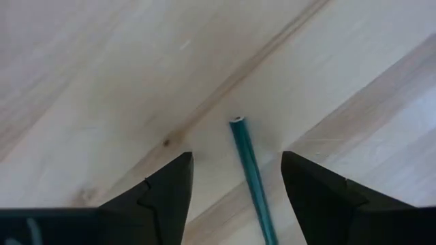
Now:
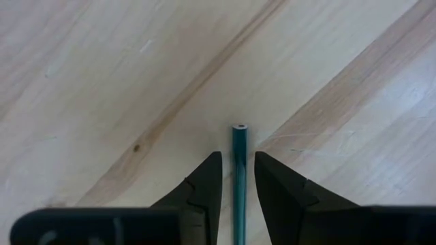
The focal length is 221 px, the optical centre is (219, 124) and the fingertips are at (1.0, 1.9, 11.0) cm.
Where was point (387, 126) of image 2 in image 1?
[418, 138]
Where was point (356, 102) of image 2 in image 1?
[388, 111]
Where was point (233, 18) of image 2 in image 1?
[268, 25]
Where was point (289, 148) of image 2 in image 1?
[315, 152]
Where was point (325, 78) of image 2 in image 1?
[357, 86]
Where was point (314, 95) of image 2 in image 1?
[344, 102]
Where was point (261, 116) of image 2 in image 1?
[289, 119]
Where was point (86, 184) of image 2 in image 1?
[115, 175]
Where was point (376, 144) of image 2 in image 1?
[405, 154]
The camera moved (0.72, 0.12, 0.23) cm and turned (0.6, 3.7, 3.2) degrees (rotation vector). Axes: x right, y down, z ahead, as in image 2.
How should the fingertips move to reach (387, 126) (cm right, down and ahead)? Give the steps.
Match in image 1: (418, 138)
Lens distortion: small
Without the rotation = (418, 138) rotated by (-0.6, -3.7, -3.2) degrees = (394, 129)
Parallax in x = 394 − 387 = 7 px, too small to triangulate
Depth ≈ 13.3 cm
Right of the camera ≈ 10.3 cm
Down from the camera ≈ 0.1 cm
From the fingertips = (right, down, depth) − fingertips = (10.3, 0.1, 13.3) − (1.0, 1.9, 11.0) = (9.3, -1.8, 2.3) cm
Would closing now pinch that exact spot? no
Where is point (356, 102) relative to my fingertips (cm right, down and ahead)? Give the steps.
Match in image 1: (388, 111)
Lens distortion: small
Without the rotation = (388, 111) rotated by (-0.6, -3.7, -3.2) degrees = (365, 105)
Parallax in x = 365 − 356 = 9 px, too small to triangulate
Depth ≈ 12.3 cm
Right of the camera = (x − centre x) × depth ÷ focal length = (356 − 219) × 12.3 ÷ 221 = 7.6 cm
Down from the camera = (y − centre y) × depth ÷ focal length = (102 − 124) × 12.3 ÷ 221 = -1.2 cm
From the fingertips = (right, down, depth) − fingertips = (7.6, -1.2, 12.3) − (1.0, 1.9, 11.0) = (6.6, -3.1, 1.3) cm
Would closing now pinch that exact spot? no
